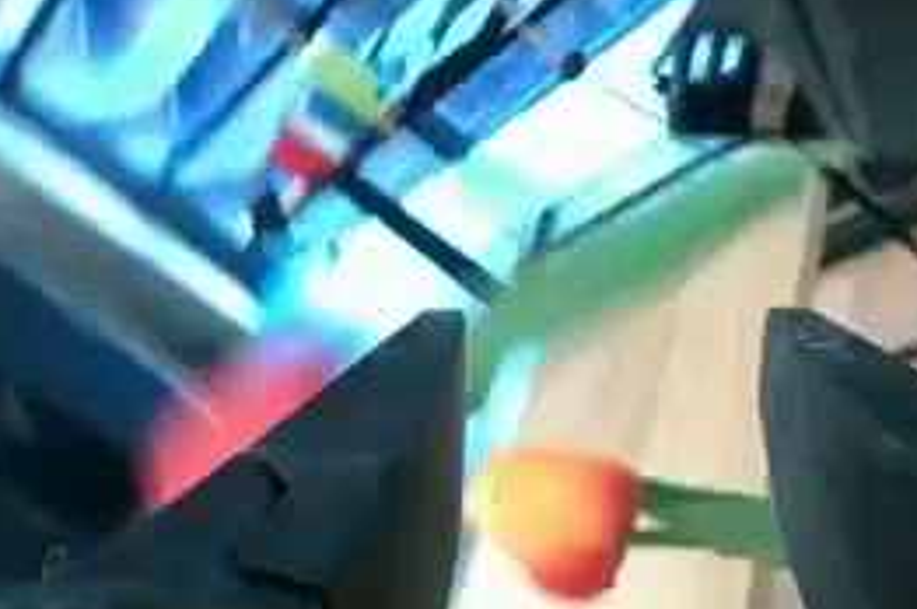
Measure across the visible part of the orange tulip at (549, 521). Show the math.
Actual size ≈ 3.2 cm
Edge pixels: (535, 580), (566, 454)
Size in the image = sqrt((566 - 535)^2 + (580 - 454)^2) = 130 px
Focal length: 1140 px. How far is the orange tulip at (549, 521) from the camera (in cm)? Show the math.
Distance from the camera = focal length * actual size / size in the image = 1140 * 3.2 / 130 = 28.1 cm
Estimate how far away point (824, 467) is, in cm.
9.1
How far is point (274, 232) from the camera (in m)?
3.050
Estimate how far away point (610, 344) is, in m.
0.608
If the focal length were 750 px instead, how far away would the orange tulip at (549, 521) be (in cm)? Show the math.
Distance from the camera = focal length * actual size / size in the image = 750 * 3.2 / 130 = 18.5 cm
